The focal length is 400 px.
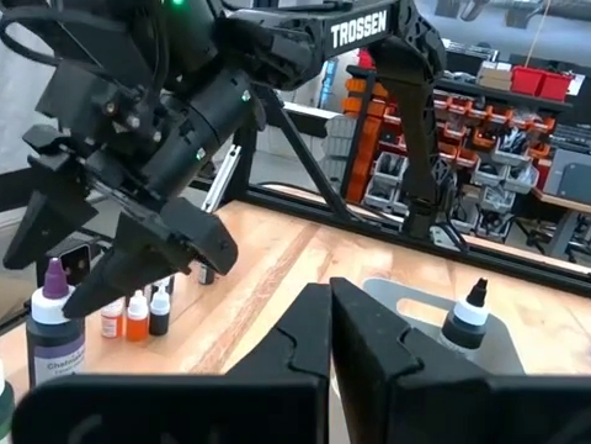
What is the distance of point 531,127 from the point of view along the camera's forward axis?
2030 millimetres

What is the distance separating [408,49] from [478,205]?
189.9 centimetres

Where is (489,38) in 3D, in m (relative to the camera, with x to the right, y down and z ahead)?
(1.971, -1.860, 4.101)

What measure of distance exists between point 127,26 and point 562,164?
2341 mm

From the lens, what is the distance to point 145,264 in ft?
0.806

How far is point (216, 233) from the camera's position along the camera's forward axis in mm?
231

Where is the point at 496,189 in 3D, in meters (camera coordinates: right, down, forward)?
(1.034, -0.167, 2.072)

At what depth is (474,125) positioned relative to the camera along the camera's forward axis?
213.7 centimetres

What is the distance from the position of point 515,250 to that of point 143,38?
79.8cm

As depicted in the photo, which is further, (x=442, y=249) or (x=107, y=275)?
(x=442, y=249)

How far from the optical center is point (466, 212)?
7.459 ft

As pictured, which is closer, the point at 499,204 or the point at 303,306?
the point at 303,306

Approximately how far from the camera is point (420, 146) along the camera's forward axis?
62.2cm

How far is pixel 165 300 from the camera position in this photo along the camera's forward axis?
37.6cm

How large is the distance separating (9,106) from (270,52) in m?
2.282

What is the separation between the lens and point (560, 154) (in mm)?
2049

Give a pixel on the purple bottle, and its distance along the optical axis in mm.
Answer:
(51, 327), 252 mm

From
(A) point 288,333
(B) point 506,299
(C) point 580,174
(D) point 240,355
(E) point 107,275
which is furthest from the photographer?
(C) point 580,174
